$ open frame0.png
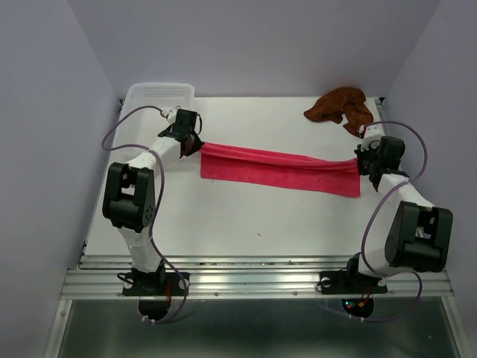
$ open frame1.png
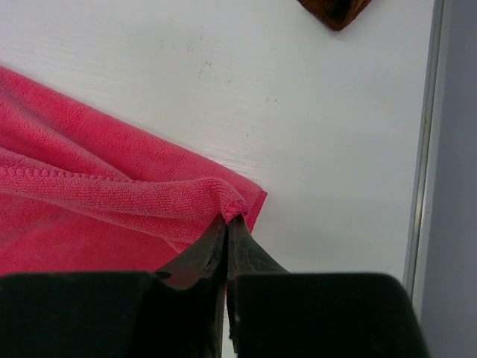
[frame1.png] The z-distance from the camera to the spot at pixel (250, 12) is 24.2 cm.
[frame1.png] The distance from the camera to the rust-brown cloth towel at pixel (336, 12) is 23.9 cm.
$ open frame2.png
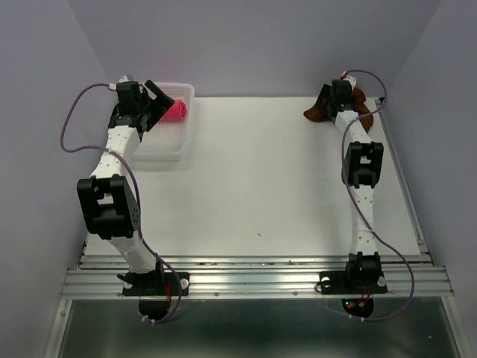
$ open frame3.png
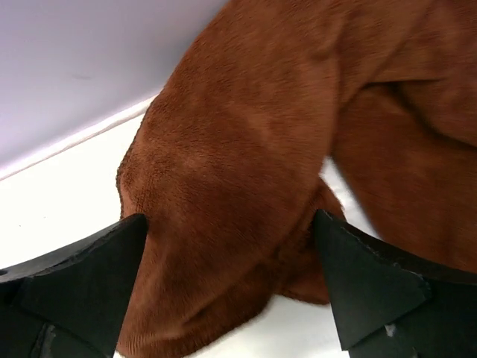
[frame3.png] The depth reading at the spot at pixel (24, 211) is 19.8 cm.
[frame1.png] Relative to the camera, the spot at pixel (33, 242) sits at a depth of 18.9 cm.
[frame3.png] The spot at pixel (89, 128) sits 19.7 cm from the camera.
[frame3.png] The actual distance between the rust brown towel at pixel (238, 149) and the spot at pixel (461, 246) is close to 13.0 cm.
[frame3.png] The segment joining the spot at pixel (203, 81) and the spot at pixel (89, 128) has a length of 9.6 cm.
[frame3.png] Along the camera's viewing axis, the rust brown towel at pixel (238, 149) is 14.3 cm out.
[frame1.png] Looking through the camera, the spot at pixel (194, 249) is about 9.5 cm away.
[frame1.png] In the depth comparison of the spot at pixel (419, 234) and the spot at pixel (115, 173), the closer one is the spot at pixel (115, 173).
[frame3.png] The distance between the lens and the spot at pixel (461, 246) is 15.6 cm.
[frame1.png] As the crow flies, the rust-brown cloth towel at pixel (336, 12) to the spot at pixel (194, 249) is 23.5 cm.
